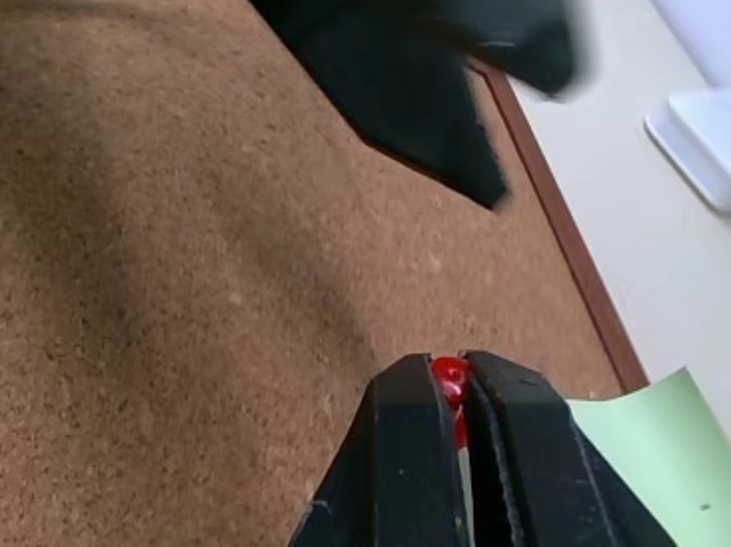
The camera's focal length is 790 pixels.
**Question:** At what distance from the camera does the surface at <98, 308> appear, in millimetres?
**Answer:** 176 mm

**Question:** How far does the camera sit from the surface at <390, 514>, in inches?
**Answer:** 2.5 in

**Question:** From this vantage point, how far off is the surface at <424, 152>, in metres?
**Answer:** 0.151 m

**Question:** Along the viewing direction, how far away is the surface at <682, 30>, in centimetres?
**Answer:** 79.4 cm

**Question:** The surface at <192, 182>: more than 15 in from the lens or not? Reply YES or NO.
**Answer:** NO

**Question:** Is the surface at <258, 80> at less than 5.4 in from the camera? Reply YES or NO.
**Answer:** NO

